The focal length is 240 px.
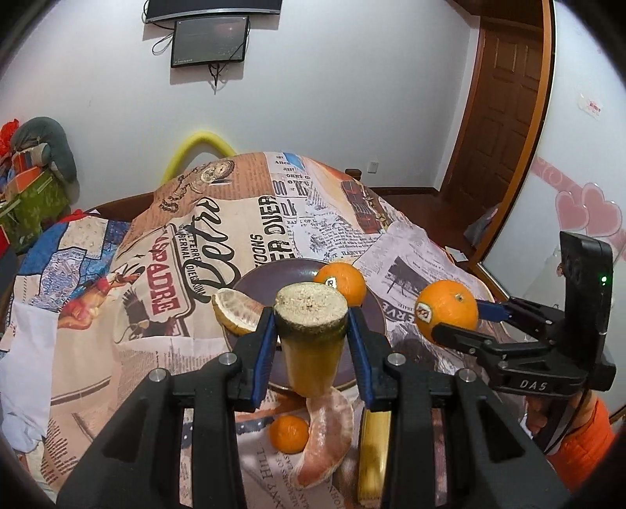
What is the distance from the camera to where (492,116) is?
1.348m

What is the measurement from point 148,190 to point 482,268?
2.123 m

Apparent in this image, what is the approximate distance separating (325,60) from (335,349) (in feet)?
5.161

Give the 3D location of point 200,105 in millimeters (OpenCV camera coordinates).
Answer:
(-627, -813, 1046)

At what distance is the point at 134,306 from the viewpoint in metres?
0.245

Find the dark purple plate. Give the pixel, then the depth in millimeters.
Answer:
[270, 280], 319 millimeters

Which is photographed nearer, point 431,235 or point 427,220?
point 431,235

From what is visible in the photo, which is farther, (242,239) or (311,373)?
(242,239)

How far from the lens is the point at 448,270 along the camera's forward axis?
41.7cm

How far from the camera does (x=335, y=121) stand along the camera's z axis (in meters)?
1.431

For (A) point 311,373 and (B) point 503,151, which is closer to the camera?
(A) point 311,373

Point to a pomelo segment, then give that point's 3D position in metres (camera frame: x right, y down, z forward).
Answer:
(236, 311), at (-0.084, 0.063, 0.247)

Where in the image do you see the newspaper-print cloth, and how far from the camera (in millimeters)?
(219, 219), 445 millimeters

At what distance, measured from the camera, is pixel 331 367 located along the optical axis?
125 millimetres

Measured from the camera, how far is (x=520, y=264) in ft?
3.189

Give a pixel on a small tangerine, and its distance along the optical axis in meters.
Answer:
(288,434), 0.157 meters

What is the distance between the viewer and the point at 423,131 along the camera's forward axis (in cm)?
173.2

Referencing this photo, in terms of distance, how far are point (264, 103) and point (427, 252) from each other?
125.3 cm

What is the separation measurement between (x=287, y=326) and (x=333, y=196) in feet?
1.701

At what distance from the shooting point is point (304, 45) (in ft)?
3.315

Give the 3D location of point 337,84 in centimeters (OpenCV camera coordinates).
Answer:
(14.9, -106.4, 125.4)
